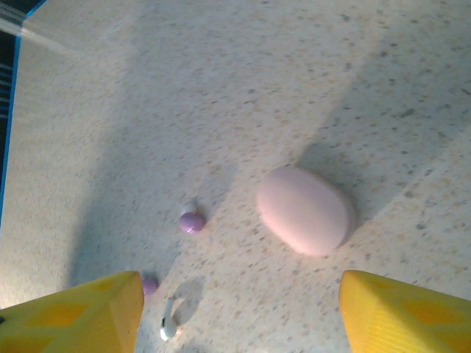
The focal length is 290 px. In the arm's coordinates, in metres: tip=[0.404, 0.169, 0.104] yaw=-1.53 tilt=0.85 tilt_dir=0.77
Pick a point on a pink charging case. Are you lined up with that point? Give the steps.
Pink charging case: pixel (305, 209)
Going straight down, the gripper lands at: (340, 254)
Offset right in the image ≈ -0.010 m
Offset up in the image ≈ 0.027 m
Image right, in the arm's axes = (cos(yaw), sin(yaw)) = (cos(-1.53), sin(-1.53)) = (0.041, -0.999)
Image up, in the arm's axes = (-sin(yaw), cos(yaw)) = (0.999, 0.041)
Move = offset right * image right + offset up * image up = -0.010 * (0.041, -0.999) + 0.027 * (0.999, 0.041) = (0.027, 0.011) m
Goal = tip + move = (0.404, 0.169) + (0.027, 0.011) = (0.431, 0.180) m
Length of the move = sqrt(0.027^2 + 0.011^2) = 0.029 m
Lined up (within 0.02 m)? 0.029 >= 0.02, so no
